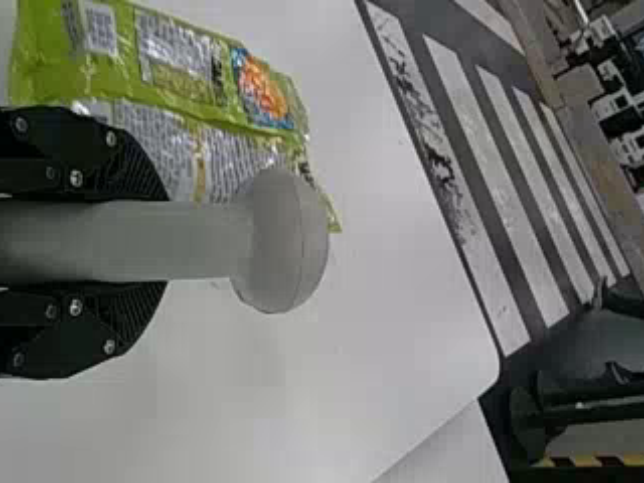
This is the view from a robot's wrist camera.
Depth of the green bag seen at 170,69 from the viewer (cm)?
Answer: I'd say 28.6 cm.
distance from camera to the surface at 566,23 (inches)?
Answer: Around 343.1 in.
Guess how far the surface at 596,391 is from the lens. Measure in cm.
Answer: Somewhere near 224.2 cm.
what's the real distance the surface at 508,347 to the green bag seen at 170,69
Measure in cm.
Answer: About 241.1 cm apart.
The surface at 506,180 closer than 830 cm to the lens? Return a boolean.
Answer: True
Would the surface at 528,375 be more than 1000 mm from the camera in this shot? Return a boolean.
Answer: True
